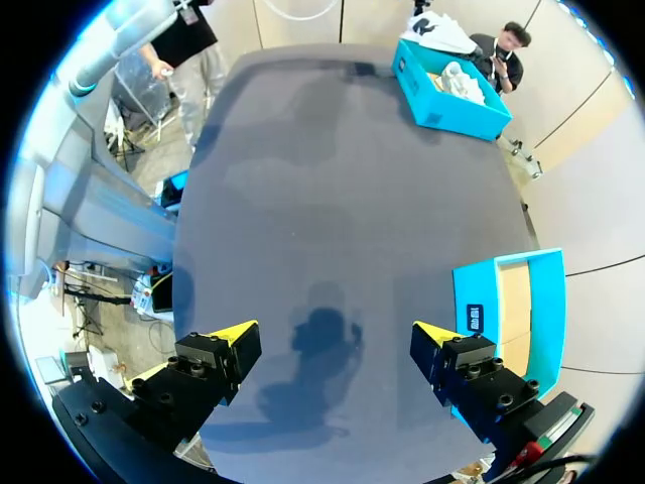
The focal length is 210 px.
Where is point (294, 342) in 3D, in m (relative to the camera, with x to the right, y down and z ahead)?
(-0.082, 0.183, 0.379)

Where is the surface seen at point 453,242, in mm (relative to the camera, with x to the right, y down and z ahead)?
(266, -13, 434)

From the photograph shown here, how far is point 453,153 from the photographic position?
0.490 meters

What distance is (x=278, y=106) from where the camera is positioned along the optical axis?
19.76 inches

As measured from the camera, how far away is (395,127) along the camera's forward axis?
1.631 ft

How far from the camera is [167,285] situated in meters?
0.756

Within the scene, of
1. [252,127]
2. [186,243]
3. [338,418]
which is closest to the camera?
[338,418]

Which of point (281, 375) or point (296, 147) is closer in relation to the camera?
point (281, 375)

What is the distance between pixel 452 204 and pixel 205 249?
0.586 metres

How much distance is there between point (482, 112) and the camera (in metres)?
0.400

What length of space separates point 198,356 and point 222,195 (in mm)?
462

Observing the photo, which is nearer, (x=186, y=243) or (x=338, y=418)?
(x=338, y=418)

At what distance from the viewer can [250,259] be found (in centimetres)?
40.9

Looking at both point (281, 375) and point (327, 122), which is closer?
point (281, 375)

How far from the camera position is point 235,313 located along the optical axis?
38.4 centimetres

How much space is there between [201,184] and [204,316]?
0.321 metres

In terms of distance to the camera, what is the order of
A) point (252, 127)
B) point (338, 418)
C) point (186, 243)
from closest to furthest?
point (338, 418) < point (186, 243) < point (252, 127)

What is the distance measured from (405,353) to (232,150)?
0.631m

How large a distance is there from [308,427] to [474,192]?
0.699m

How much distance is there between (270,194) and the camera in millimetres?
440

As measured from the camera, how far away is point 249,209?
1.416ft

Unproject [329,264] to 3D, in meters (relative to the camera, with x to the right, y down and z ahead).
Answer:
(-0.015, 0.032, 0.414)

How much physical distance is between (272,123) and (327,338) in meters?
0.544
